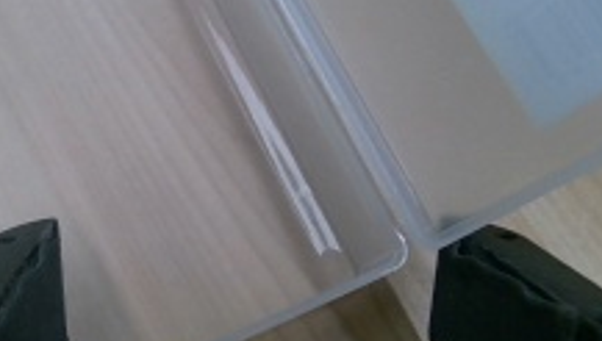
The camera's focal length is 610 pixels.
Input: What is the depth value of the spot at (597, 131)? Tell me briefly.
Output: That's 136 millimetres.
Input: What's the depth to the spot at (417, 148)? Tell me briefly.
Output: Looks like 111 millimetres.
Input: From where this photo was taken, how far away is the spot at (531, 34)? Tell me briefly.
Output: That's 142 millimetres.
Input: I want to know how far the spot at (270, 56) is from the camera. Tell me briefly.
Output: Roughly 128 millimetres.
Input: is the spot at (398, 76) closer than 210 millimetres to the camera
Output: yes
